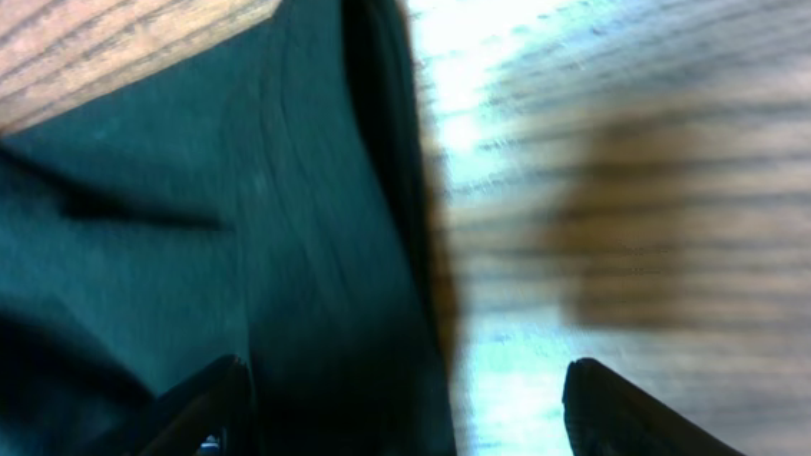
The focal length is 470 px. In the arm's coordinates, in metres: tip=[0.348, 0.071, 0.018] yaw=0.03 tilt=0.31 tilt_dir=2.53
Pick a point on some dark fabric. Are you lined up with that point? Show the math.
Dark fabric: pixel (188, 222)
Spot straight below the gripper: (428, 329)
Gap right in the picture ≈ -0.070 m
Gap up in the picture ≈ 0.021 m
Picture right, in the arm's axes = (cos(yaw), sin(yaw)) = (cos(0.03), sin(0.03)) = (1.000, 0.030)
Picture up, in the arm's axes = (-sin(yaw), cos(yaw)) = (-0.030, 1.000)
Move = gap right × picture right + gap up × picture up = -0.070 × (1.000, 0.030) + 0.021 × (-0.030, 1.000) = (-0.071, 0.019) m
Target = tip + move = (0.348, 0.071) + (-0.071, 0.019) = (0.277, 0.090) m
Distance to move = √((-0.071)² + 0.019²) = 0.073 m
Lined up (within 0.02 m)? 0.073 ≥ 0.02, so no
